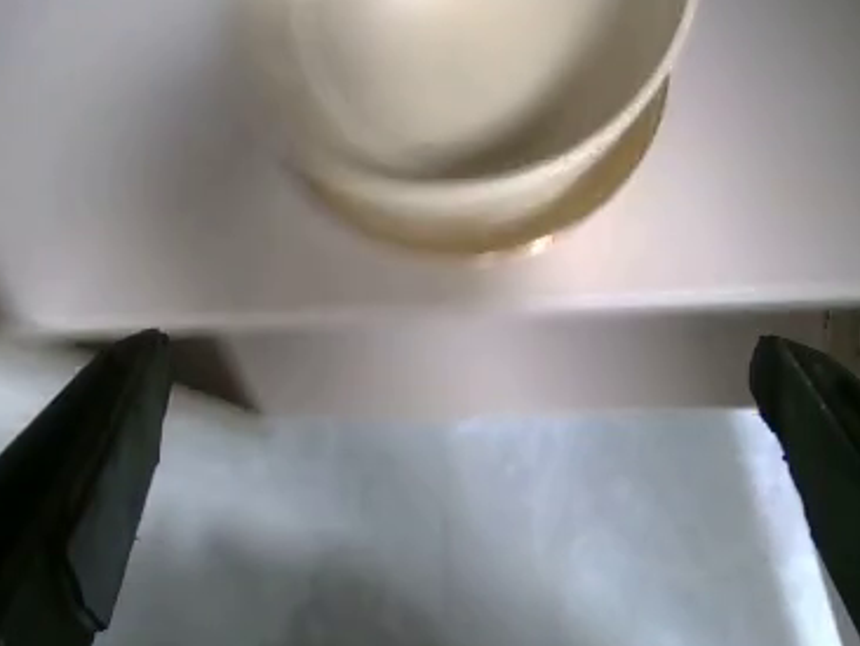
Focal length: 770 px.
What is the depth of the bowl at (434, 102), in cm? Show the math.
Physical size: about 13.0 cm
Edges: (259, 102), (656, 102)
Size in pixels = 656 - 259 = 397 px
Depth = focal length * physical size / size in pixels = 770 * 13.0 / 397 = 25.2 cm
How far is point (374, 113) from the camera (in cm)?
25.9
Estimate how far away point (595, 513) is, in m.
0.657
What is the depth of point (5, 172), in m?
0.293
